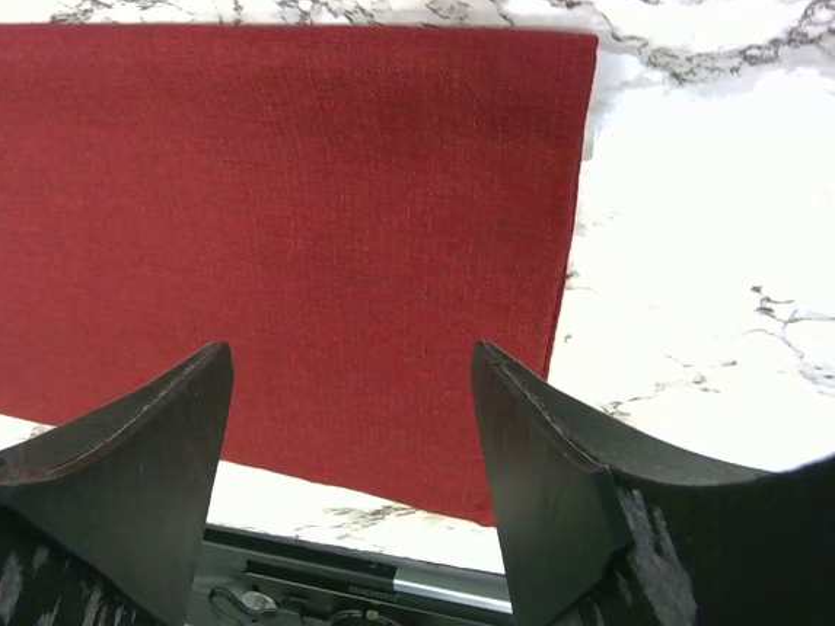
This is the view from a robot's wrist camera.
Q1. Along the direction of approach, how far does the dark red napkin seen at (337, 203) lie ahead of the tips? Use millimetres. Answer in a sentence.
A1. The forward distance from the fingertips along the gripper's pointing direction to the dark red napkin seen at (337, 203) is 93 mm.

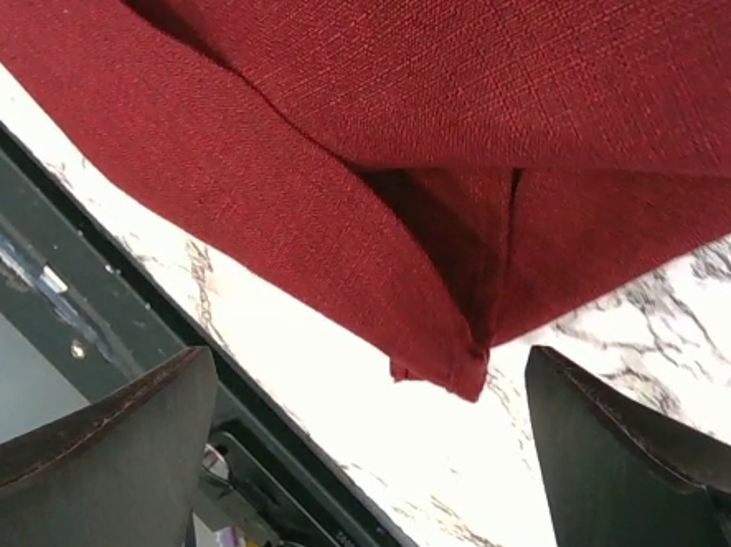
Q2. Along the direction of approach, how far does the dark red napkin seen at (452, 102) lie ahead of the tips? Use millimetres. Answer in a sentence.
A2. The forward distance from the fingertips along the gripper's pointing direction to the dark red napkin seen at (452, 102) is 47 mm.

